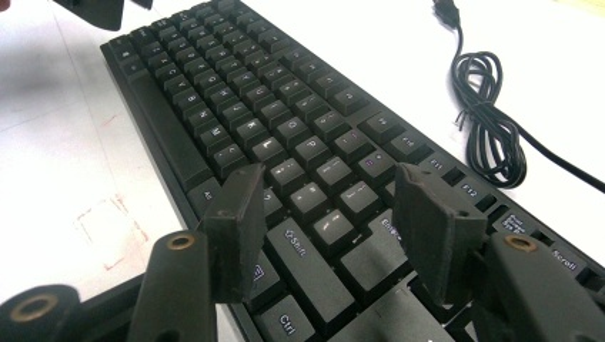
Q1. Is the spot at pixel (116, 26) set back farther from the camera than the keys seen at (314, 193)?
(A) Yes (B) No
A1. (A) Yes

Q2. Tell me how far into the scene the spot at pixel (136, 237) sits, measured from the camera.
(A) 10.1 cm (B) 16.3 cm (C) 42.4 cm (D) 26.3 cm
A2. (B) 16.3 cm

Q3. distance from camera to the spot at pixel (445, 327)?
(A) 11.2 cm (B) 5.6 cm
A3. (A) 11.2 cm

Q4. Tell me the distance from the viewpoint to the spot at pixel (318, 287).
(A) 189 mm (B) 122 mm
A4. (B) 122 mm

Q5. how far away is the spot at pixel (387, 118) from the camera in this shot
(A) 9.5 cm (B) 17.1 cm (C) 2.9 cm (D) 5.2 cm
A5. (B) 17.1 cm

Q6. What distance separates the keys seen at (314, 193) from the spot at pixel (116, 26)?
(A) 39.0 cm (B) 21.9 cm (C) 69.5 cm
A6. (B) 21.9 cm

